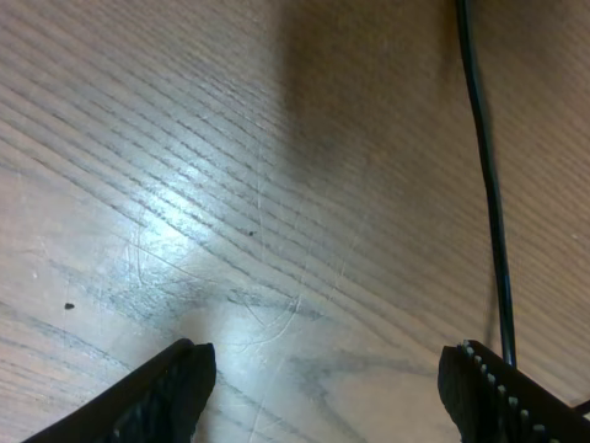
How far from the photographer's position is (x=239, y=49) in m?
0.155

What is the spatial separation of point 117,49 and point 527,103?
167mm

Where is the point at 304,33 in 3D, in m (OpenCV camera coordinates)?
(0.004, -0.072, 0.153)

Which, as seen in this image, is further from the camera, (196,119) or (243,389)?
(243,389)

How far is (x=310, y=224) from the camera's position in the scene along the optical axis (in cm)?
18.1

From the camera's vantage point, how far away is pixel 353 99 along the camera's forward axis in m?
0.161

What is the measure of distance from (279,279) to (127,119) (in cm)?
9.4

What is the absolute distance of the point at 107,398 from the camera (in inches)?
2.71

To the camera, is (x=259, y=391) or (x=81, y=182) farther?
(x=259, y=391)

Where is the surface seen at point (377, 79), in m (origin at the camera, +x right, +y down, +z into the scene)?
(0.034, -0.057, 0.159)

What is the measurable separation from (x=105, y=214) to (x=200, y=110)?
0.063 metres

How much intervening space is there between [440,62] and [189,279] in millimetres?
145

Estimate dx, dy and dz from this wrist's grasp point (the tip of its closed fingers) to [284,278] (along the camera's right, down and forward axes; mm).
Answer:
(-12, -7, 97)

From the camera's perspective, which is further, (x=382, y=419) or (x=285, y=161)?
(x=382, y=419)

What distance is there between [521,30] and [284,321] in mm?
166

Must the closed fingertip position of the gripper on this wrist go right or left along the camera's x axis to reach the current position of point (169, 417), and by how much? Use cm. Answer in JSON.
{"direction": "left", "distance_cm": 3.3}

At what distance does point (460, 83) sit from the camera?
0.159m

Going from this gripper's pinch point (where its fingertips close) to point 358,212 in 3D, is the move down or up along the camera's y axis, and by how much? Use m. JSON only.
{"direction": "up", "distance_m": 0.038}

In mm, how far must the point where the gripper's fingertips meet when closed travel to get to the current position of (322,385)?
133

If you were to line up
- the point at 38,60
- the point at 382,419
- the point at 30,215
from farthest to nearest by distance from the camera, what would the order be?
1. the point at 382,419
2. the point at 30,215
3. the point at 38,60

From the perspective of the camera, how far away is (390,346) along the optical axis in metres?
0.207

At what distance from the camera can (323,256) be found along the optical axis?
188mm

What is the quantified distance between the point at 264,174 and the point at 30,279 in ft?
0.388

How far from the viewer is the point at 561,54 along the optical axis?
15.5cm

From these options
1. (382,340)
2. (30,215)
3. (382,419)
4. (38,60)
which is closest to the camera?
(38,60)

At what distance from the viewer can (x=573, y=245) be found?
0.187 meters

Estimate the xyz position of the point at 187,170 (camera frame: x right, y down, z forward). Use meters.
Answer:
(-0.045, -0.021, 0.172)
